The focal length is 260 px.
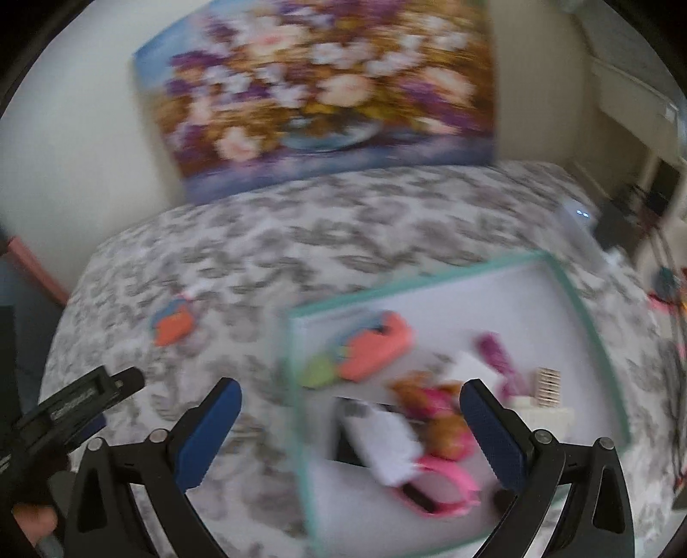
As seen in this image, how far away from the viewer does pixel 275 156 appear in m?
0.390

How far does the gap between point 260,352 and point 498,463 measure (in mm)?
238

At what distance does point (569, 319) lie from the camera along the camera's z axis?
208 millimetres

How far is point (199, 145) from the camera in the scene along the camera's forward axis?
1.185 feet

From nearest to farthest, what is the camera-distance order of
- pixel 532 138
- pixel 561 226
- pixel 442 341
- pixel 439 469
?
pixel 439 469 < pixel 442 341 < pixel 561 226 < pixel 532 138

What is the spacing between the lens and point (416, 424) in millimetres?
179

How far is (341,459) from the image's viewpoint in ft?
0.552

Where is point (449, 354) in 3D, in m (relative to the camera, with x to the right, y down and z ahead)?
(0.090, 0.047, 0.220)

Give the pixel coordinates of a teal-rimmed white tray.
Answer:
(577,300)

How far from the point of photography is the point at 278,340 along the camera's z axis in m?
0.261

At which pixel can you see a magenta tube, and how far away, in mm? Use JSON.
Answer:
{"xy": [500, 358], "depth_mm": 197}

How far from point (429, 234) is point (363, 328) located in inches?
6.01

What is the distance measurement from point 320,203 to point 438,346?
0.869 ft

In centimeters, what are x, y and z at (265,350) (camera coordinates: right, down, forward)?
(-8.4, 4.9, 25.8)

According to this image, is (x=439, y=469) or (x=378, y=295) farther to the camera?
(x=378, y=295)

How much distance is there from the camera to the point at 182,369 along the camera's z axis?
262 mm

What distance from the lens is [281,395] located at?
0.230 metres

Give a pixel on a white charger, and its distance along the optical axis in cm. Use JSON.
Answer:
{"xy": [384, 442], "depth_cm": 12.9}

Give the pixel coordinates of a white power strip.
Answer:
(577,219)

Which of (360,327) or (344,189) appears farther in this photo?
(344,189)

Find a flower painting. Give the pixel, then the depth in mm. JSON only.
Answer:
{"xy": [317, 89], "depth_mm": 300}

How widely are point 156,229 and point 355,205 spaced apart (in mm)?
453
